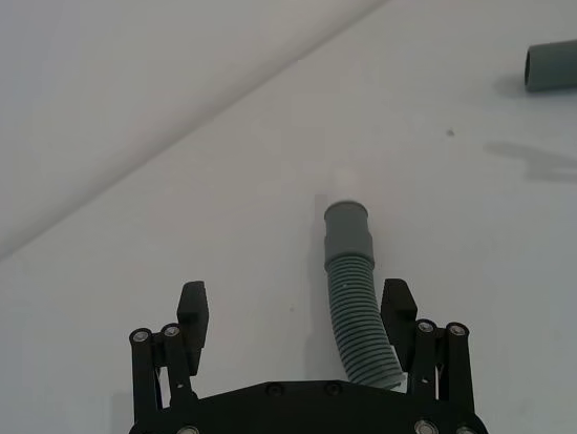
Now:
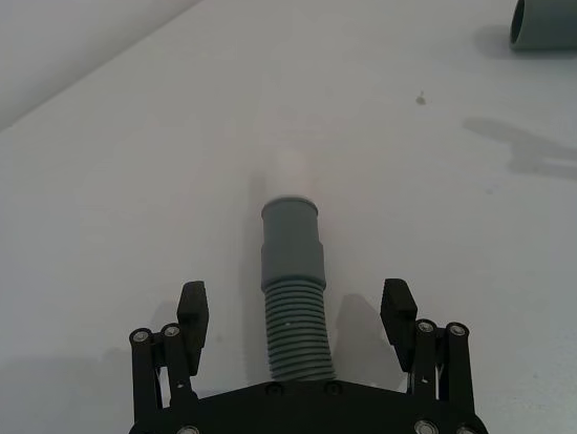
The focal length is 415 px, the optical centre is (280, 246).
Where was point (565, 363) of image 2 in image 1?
[571, 314]
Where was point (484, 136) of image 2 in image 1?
[502, 155]
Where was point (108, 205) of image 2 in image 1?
[217, 213]
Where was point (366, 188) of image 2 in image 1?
[407, 195]
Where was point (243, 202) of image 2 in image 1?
[314, 208]
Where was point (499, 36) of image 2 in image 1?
[516, 80]
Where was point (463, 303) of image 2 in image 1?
[485, 272]
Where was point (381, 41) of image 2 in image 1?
[418, 92]
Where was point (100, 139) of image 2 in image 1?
[210, 170]
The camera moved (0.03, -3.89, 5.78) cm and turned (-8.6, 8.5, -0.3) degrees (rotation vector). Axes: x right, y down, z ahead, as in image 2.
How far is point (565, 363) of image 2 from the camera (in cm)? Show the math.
In image 1: (571, 314)
Lens distortion: small
Corrected for the turn = (571, 314) rotated by (8.6, -8.5, 0.3) degrees = (484, 249)
Shift in y = 249 - 363 = -114 px
Pixels from centre = 249 - 246 = 3 px
Depth = (focal length · move down - pixels from centre · move ahead) / shift = (415 · (-3.89) - 3 · 5.78) / (-114) = (-1614.35 - 17.34) / (-114) = -1631.69 / (-114) = 14.3 cm
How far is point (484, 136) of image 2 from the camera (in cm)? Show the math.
In image 1: (502, 155)
Lens distortion: small
Corrected for the turn = (502, 155) rotated by (8.6, -8.5, 0.3) degrees = (436, 96)
Shift in x = 436 - 484 = -48 px
Pixels from centre = 436 - 280 = 156 px
Depth = (focal length · move right - pixels from centre · move ahead) / shift = (415 · 0.03 - 156 · 5.78) / (-48) = (12.45 - 901.68) / (-48) = -889.23 / (-48) = 18.5 cm
